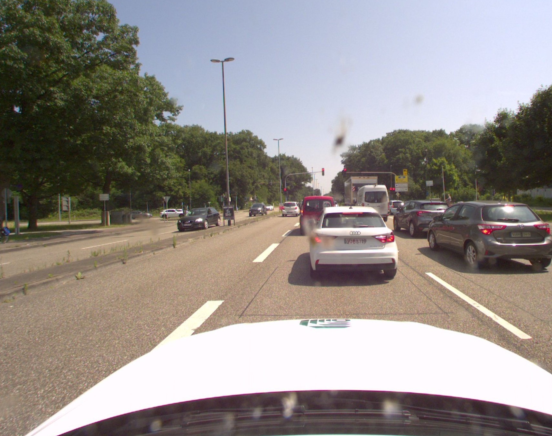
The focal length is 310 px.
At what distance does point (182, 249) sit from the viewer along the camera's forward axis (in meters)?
10.7

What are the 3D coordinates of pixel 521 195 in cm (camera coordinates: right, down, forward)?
(2713, -241, 3078)

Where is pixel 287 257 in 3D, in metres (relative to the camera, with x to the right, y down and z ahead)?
(0.37, 1.05, 8.57)

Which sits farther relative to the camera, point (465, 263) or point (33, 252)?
point (33, 252)

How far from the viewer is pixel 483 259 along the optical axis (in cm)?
619

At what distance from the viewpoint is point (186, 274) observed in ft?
23.4

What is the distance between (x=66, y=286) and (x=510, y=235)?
28.8 feet

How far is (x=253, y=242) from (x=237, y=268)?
4576 millimetres

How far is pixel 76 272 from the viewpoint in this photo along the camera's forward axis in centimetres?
701

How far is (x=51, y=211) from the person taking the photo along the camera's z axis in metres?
77.4

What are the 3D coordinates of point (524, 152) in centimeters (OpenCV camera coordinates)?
(1578, -407, 1751)

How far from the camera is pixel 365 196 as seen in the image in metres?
21.4

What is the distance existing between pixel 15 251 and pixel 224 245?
10.6m

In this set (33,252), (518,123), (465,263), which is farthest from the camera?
(518,123)

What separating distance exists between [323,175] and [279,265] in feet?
137

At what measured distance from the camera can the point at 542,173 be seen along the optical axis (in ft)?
54.9

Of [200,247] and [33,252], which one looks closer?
[200,247]

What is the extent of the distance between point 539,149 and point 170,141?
40.2 meters

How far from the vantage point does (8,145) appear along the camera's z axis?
20.9 m

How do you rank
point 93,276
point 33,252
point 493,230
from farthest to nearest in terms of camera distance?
point 33,252 > point 93,276 > point 493,230

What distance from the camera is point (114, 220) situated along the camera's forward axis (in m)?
41.3

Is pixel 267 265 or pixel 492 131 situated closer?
pixel 267 265

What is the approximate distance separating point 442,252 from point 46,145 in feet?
71.6
